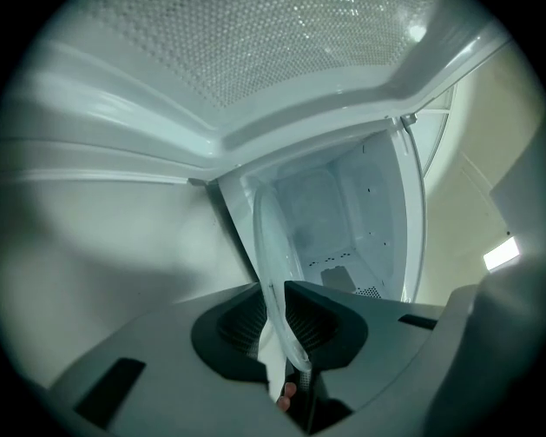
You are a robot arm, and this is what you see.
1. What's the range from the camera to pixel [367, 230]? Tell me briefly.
From the viewpoint of this photo, pixel [367, 230] is 27.2cm away.
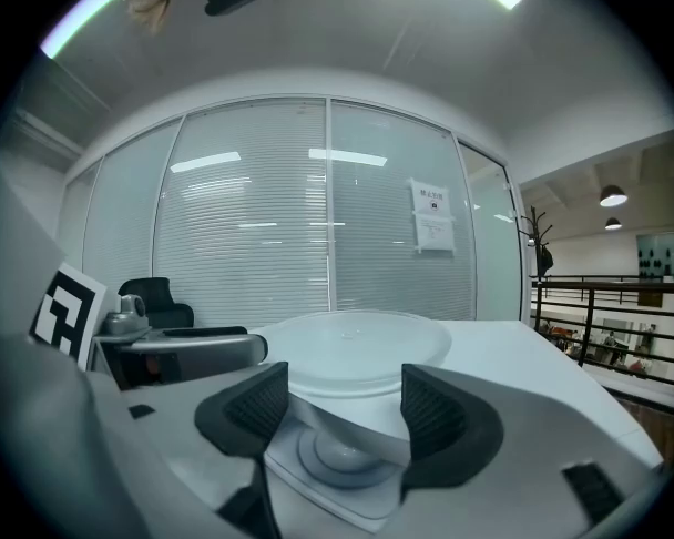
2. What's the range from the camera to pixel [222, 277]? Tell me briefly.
From the viewpoint of this photo, pixel [222, 277] is 76.9cm away.
